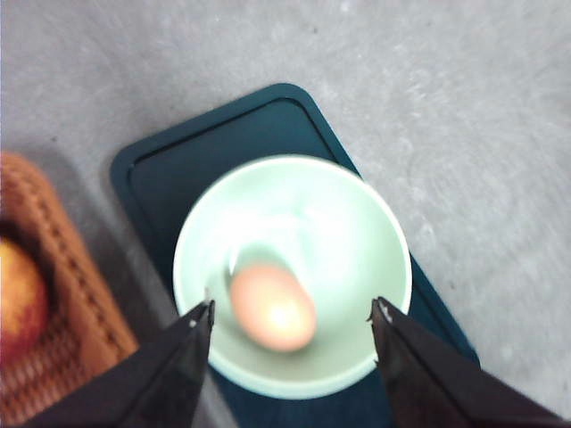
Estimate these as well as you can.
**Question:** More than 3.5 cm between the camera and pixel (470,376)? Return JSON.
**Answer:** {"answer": true}

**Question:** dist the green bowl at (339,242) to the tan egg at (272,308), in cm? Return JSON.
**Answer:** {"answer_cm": 7.0}

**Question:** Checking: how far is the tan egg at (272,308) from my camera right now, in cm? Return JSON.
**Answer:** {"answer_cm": 25.4}

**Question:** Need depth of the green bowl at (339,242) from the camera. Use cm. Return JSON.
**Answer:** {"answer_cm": 28.9}

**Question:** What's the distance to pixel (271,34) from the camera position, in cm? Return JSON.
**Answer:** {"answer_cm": 35.1}

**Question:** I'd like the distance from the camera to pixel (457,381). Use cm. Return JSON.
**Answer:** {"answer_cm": 8.1}

